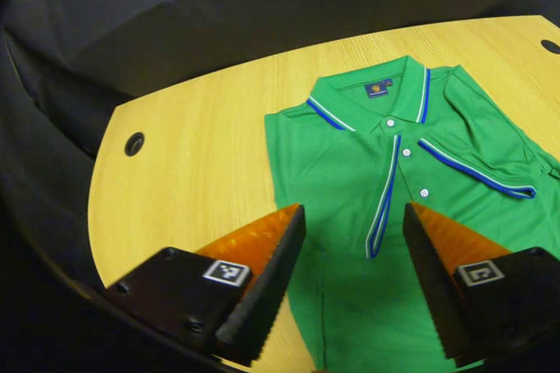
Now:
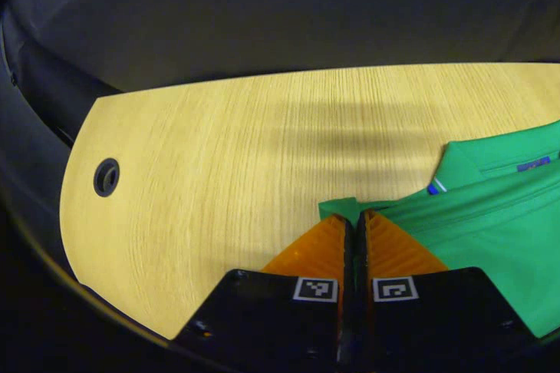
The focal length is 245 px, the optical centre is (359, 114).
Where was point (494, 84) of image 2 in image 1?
[358, 46]
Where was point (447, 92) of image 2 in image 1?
[325, 55]
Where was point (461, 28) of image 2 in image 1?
[327, 18]
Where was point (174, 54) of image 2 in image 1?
[175, 62]
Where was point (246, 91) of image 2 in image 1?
[219, 76]
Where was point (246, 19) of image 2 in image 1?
[213, 37]
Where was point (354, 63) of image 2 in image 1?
[275, 51]
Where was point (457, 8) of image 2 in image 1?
[319, 8]
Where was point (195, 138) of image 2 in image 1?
[194, 103]
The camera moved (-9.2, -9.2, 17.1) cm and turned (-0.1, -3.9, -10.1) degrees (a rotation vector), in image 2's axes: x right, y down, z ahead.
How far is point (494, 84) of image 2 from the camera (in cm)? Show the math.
Same point in image 1: (358, 46)
Lens distortion: too large to triangulate
Estimated depth ≈ 22.9 cm
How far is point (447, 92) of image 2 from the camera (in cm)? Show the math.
Same point in image 1: (325, 55)
Lens distortion: too large to triangulate
Estimated depth ≈ 22.1 cm
